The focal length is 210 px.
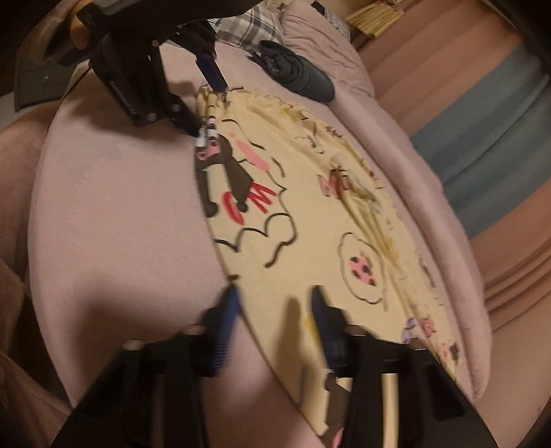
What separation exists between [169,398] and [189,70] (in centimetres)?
36.0

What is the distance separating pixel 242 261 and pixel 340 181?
191 millimetres

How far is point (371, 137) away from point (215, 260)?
605 millimetres

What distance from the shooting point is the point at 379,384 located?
47 millimetres

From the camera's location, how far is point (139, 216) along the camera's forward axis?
105 millimetres

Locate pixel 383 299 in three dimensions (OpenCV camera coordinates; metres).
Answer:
(0.124, 0.072, 0.207)

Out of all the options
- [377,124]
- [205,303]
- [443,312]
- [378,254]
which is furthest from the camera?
[377,124]

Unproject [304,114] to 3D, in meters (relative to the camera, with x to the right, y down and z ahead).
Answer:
(0.060, -0.223, 0.346)

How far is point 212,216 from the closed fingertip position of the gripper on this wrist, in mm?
63

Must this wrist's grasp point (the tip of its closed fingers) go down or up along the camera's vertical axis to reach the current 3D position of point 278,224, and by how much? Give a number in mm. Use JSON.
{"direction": "up", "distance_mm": 45}

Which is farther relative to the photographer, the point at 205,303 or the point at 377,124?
the point at 377,124

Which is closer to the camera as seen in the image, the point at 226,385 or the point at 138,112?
the point at 226,385

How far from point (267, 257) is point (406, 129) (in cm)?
144.3

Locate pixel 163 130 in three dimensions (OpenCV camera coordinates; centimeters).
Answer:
(-9.2, -8.8, 14.5)

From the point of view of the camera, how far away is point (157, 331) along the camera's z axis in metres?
0.08

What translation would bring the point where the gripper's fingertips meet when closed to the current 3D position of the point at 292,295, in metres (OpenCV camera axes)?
(0.013, 0.005, 0.011)

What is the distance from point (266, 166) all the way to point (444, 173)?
4.412 feet

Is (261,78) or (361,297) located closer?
(361,297)

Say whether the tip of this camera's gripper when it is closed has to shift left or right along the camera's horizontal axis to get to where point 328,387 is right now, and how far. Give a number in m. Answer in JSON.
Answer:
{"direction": "right", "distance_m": 0.036}

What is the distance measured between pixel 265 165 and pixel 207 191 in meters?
0.08

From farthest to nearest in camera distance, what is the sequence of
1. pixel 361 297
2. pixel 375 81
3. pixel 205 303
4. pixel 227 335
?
pixel 375 81
pixel 361 297
pixel 205 303
pixel 227 335

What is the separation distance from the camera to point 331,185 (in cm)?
26.6

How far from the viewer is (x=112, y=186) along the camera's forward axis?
3.95 inches

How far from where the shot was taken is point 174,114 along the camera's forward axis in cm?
14.5

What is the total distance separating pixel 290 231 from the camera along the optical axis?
0.17 meters

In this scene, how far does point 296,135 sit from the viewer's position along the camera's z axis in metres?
0.28

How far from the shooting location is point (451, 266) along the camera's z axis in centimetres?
43.3
